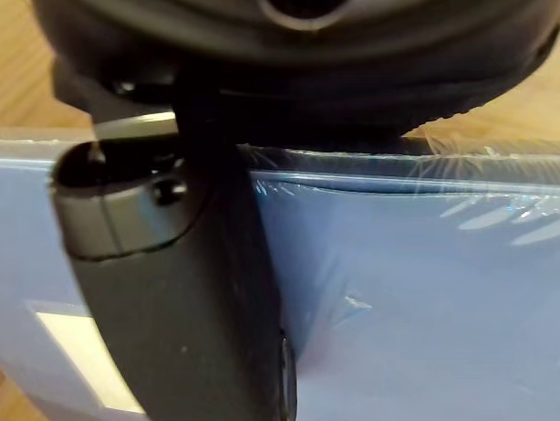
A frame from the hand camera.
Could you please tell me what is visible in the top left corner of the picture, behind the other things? A wooden surface
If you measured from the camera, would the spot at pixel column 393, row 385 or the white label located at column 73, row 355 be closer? The spot at pixel column 393, row 385.
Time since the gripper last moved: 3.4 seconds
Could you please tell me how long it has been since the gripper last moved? It has been 3.4 seconds since the gripper last moved.
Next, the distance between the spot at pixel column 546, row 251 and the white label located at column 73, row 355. Around 19.9 centimetres.
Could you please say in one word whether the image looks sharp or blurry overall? Blurry
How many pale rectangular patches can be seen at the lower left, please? Just one
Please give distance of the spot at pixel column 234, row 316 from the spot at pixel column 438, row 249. Around 5.7 centimetres.
